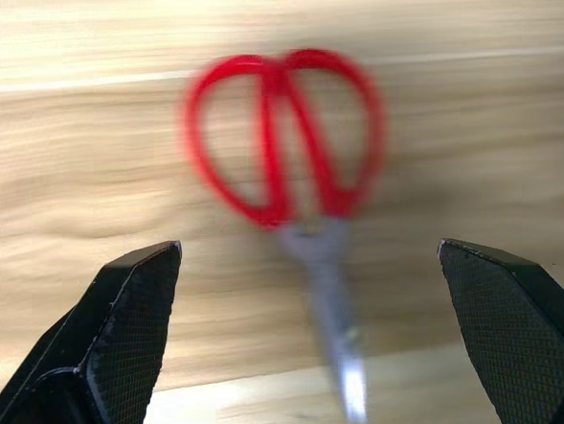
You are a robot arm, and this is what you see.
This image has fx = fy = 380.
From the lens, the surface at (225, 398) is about 15.0cm away.
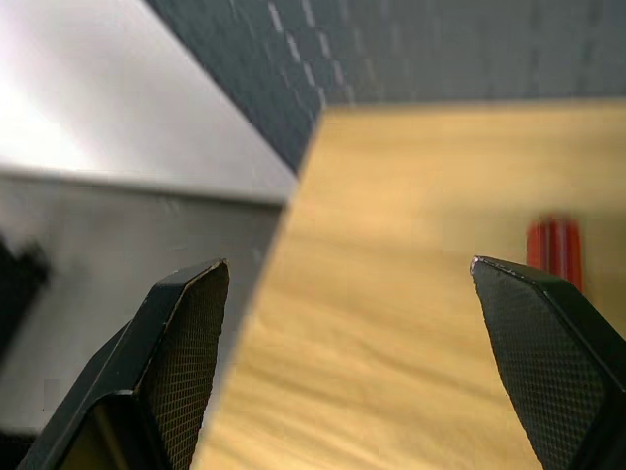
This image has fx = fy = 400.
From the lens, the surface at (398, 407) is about 21.8cm away.
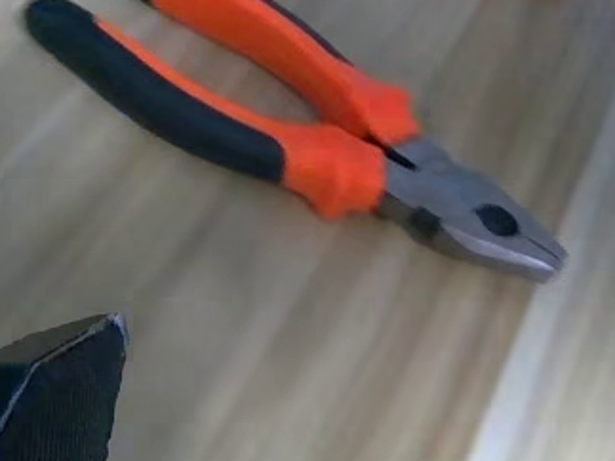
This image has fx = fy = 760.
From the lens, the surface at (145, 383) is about 17.8cm away.
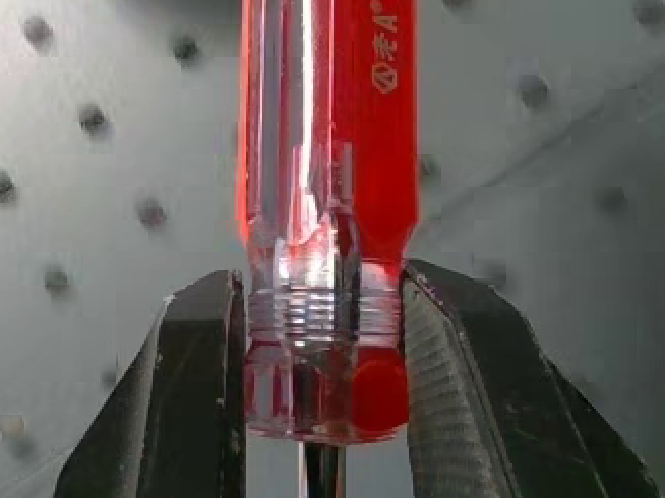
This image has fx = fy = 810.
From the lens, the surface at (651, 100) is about 16.6cm away.
